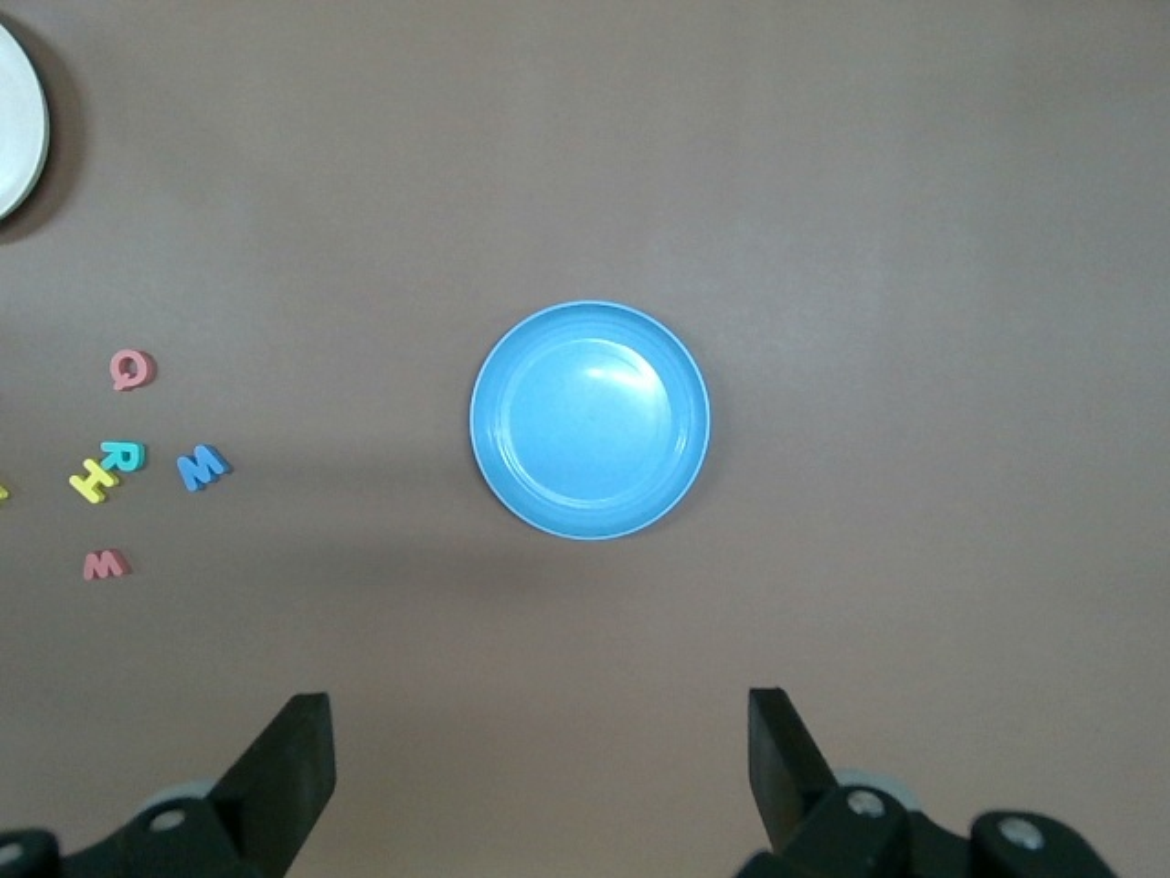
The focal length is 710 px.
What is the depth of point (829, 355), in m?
0.594
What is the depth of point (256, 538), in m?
0.627
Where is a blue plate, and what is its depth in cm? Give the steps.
Pixel: (587, 419)
Opposite edges: (468, 420), (710, 420)
Size in pixels = 710 − 468 = 242 px
Real size ≈ 19.9 cm
Distance = focal length × real size ÷ size in pixels = 710 × 19.9 ÷ 242 = 58.4 cm
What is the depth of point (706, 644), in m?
0.619
